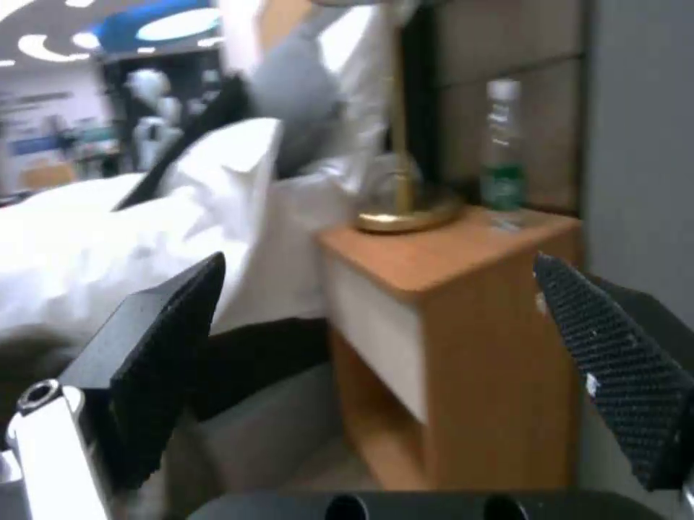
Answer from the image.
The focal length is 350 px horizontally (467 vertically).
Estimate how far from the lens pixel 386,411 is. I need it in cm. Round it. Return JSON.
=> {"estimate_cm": 92}
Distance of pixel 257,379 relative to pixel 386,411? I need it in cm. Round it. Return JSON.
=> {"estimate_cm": 34}
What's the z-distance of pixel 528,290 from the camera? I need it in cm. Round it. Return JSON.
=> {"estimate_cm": 53}
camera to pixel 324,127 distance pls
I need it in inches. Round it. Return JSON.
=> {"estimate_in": 31}
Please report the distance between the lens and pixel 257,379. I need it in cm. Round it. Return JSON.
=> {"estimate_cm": 80}
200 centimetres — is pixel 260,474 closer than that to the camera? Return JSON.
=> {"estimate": true}
